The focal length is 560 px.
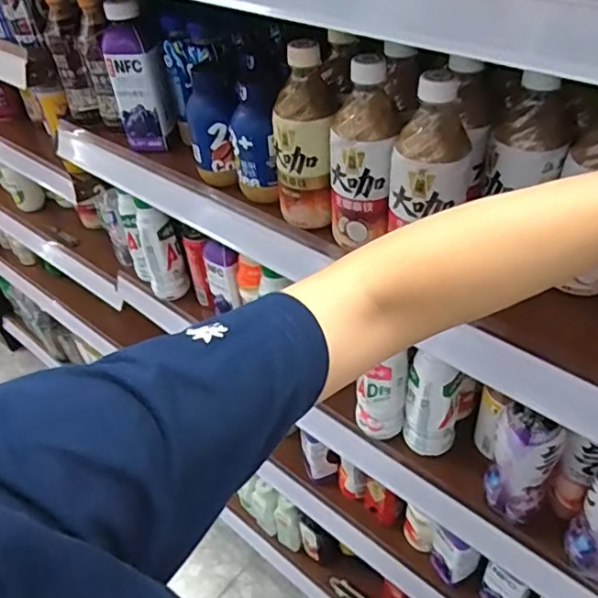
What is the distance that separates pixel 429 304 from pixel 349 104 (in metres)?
0.26

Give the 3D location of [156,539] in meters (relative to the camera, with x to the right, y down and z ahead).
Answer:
(-0.059, 0.101, 0.240)

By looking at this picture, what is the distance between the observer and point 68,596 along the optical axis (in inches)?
7.84

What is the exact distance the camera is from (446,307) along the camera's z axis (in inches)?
11.84

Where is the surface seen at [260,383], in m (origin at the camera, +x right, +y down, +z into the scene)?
(-0.017, 0.037, 0.245)

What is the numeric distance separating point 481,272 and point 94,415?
197mm

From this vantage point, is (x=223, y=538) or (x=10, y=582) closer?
(x=10, y=582)

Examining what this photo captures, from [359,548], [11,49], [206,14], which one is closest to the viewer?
[206,14]

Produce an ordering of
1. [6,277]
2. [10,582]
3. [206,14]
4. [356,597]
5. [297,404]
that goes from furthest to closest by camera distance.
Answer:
[6,277], [356,597], [206,14], [297,404], [10,582]

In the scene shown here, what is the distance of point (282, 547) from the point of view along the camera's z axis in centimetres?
135.3

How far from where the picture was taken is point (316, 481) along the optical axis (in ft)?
3.54

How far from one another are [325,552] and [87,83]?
1.08 metres

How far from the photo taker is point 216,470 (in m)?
0.24

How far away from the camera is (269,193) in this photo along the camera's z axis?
64.0 cm

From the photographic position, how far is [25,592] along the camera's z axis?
0.18 meters

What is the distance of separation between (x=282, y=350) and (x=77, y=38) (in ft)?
2.32

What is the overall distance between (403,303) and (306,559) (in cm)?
119.5

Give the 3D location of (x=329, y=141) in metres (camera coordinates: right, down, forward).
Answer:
(0.030, -0.151, 0.528)

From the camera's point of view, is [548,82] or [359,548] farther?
[359,548]

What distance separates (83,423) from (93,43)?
70.7 cm

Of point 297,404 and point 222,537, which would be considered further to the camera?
point 222,537

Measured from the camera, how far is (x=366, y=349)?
0.971 feet

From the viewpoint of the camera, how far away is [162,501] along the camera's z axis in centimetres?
22.5
